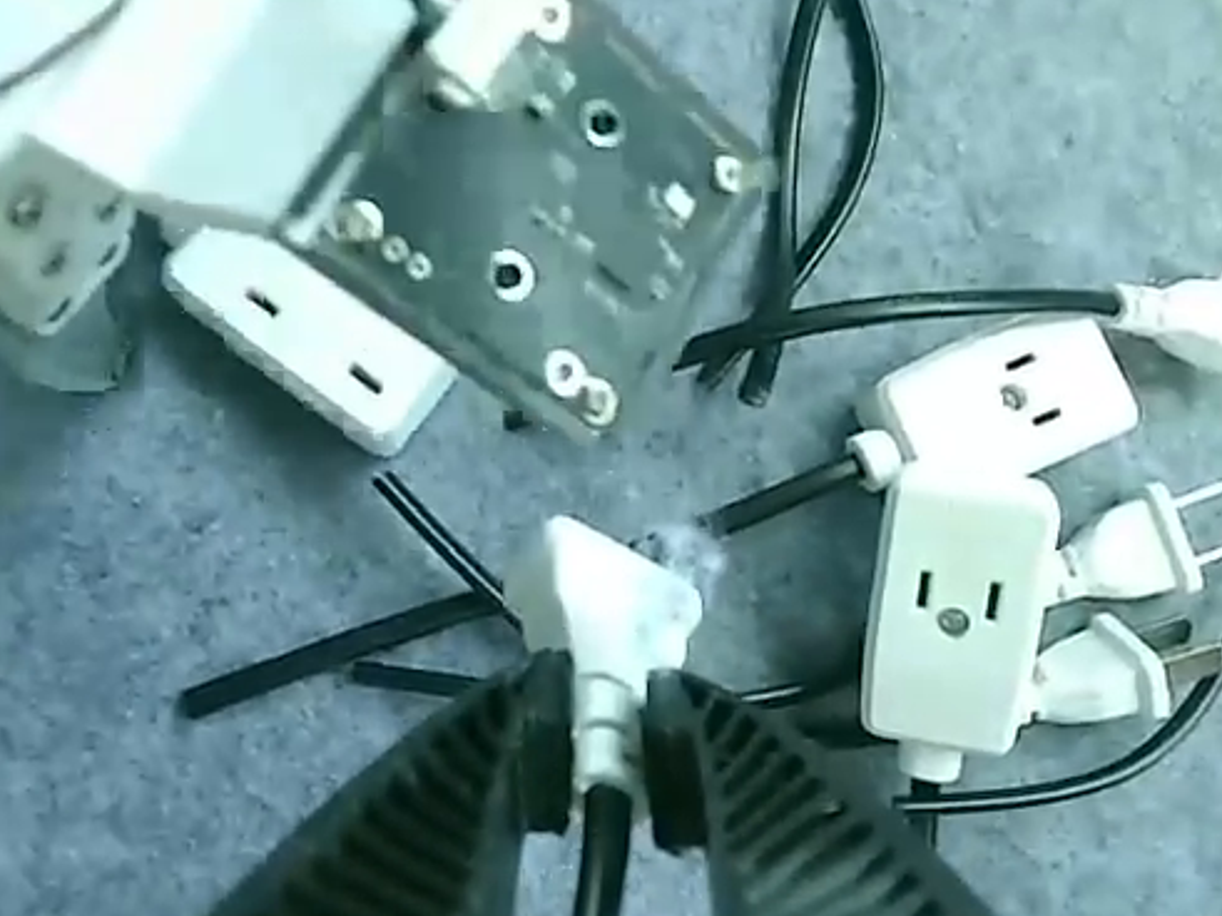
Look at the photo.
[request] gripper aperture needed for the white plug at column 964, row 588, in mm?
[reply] That'd be about 29 mm.
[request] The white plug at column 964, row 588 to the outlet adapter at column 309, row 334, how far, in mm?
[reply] Around 124 mm.
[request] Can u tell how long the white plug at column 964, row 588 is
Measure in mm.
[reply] 58 mm.
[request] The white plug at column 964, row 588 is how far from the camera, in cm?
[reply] 20.0 cm or so.
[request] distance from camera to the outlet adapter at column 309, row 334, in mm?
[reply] Maybe 198 mm.
